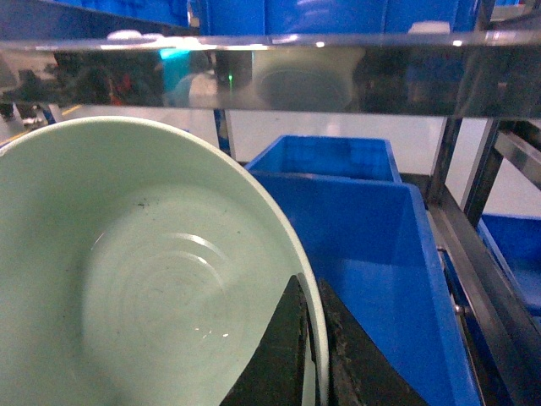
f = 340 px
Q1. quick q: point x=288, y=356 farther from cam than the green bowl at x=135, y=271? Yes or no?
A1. no

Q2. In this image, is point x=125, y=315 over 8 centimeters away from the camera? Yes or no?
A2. yes

